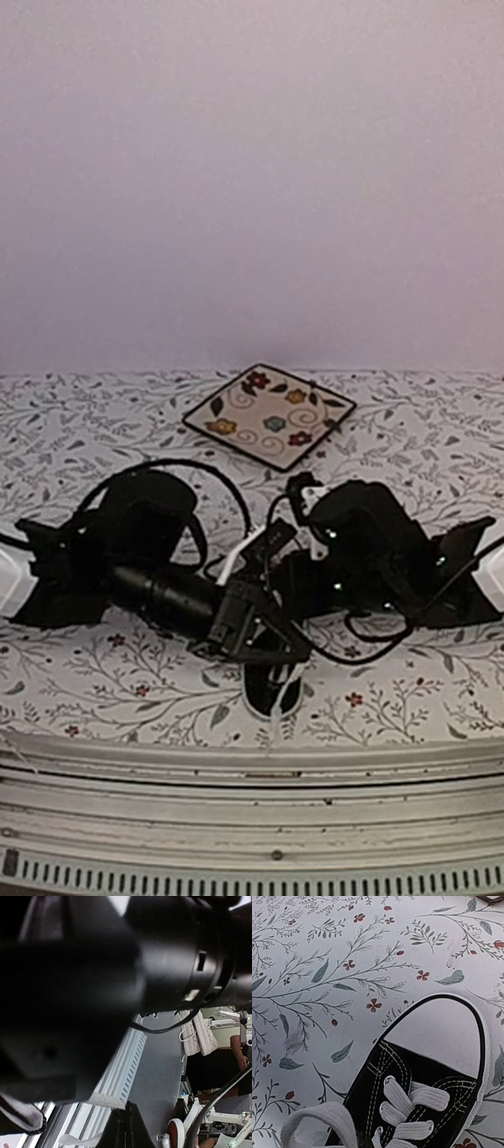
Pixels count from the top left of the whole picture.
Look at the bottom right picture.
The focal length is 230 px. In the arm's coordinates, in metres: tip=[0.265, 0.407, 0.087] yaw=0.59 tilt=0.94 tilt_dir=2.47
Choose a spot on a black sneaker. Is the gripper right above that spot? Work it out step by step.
Black sneaker: at (425, 1091)
Where the gripper would land: (378, 1141)
Gap right in the image ≈ 0.030 m
Gap up in the image ≈ 0.027 m
Image right, in the arm's axes = (cos(yaw), sin(yaw)) = (cos(0.59), sin(0.59)) = (0.831, 0.556)
Image up, in the arm's axes = (-sin(yaw), cos(yaw)) = (-0.556, 0.831)
Move = gap right × image right + gap up × image up = 0.030 × (0.831, 0.556) + 0.027 × (-0.556, 0.831) = (0.010, 0.039) m
Target = tip + move = (0.265, 0.407) + (0.010, 0.039) = (0.275, 0.446) m
Length of the move = √(0.010² + 0.039²) = 0.040 m
Lined up (within 0.02 m)? 0.040 ≥ 0.02, so no
